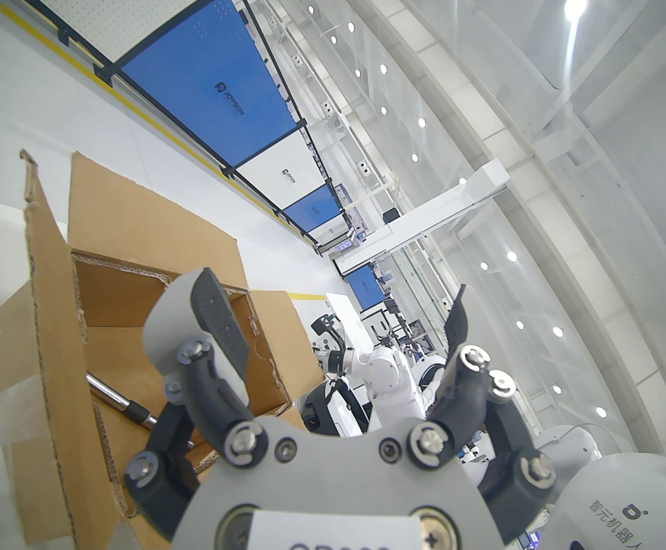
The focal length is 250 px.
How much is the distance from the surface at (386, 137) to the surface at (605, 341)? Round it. 7.2 metres
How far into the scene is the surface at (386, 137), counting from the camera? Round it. 7.3 metres
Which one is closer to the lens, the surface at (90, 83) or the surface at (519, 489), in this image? The surface at (519, 489)
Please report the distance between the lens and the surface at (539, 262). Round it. 5.2 metres
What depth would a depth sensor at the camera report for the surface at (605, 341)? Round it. 4.6 metres
